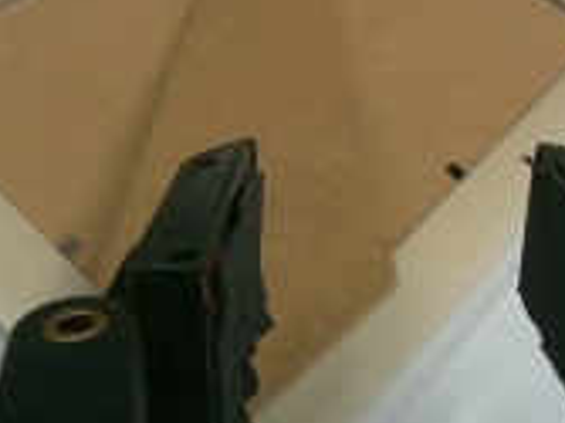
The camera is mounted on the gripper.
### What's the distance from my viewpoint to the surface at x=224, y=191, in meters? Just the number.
0.094

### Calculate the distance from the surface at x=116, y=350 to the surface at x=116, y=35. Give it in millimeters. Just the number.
202

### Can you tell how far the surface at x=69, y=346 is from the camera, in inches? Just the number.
2.8

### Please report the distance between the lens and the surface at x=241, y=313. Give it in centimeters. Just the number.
9.3

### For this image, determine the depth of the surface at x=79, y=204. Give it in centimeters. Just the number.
21.8

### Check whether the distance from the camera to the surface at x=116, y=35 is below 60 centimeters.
yes

